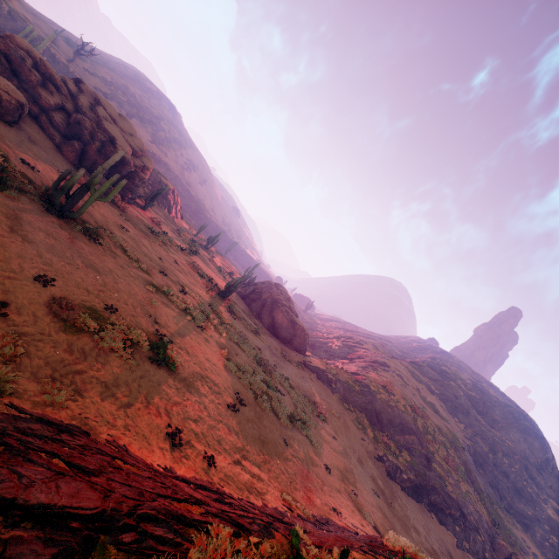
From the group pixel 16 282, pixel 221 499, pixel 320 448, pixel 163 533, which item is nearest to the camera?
pixel 163 533

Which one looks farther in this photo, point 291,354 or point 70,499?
point 291,354

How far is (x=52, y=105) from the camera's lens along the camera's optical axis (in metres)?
19.3

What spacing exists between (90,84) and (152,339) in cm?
7089

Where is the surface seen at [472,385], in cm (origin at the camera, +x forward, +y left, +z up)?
(6162, -4246, -2340)

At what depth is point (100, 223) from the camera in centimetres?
1558

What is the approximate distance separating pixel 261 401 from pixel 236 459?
519cm

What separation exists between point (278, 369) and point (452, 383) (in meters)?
49.8

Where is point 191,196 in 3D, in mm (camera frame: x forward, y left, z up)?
(68625, 21553, 20480)

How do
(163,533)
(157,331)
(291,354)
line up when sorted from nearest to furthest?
(163,533) → (157,331) → (291,354)

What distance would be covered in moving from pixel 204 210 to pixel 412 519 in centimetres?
6726

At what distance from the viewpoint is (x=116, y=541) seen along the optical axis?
2531 mm

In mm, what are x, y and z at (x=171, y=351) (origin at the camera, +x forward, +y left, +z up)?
(10594, 4089, -2731)

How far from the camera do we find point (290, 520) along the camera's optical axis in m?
7.30

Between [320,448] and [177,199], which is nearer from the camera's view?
[320,448]

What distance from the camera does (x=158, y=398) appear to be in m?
8.13

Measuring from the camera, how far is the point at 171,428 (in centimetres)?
755

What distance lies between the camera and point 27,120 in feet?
57.6

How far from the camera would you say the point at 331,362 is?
47.0m

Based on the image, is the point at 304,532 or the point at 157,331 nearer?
the point at 304,532

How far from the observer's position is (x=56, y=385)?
5734 mm

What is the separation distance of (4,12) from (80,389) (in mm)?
65342

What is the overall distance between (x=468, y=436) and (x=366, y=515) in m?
42.8
